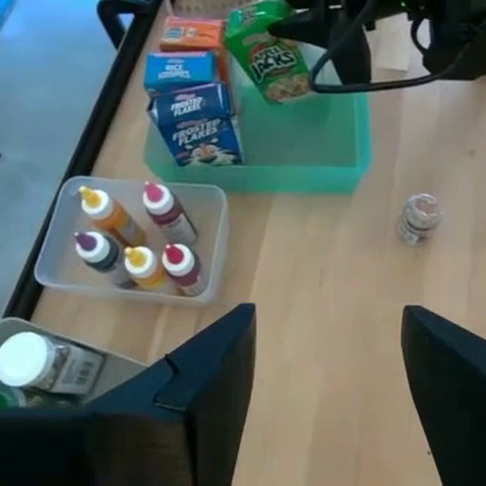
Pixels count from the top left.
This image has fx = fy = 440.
Assuming the white cap at column 27, row 351 stays put, should the small green cereal carton at column 266, row 54 be carried down or up in the picture to reach it?
down
Should the gripper move to the right or to the left in order to pull away from the small green cereal carton at column 266, row 54?
right
Which horizontal direction in the frame leads the small green cereal carton at column 266, row 54 to the white cap at column 27, row 351?
left
In the direction the gripper is pointing, would moving 20 centimeters leave the fingertips short of the small green cereal carton at column 266, row 54? (yes/no)
yes
Moving the gripper 39 centimeters ahead, are its fingertips left short of the white cap at column 27, row 351? (yes/no)
no
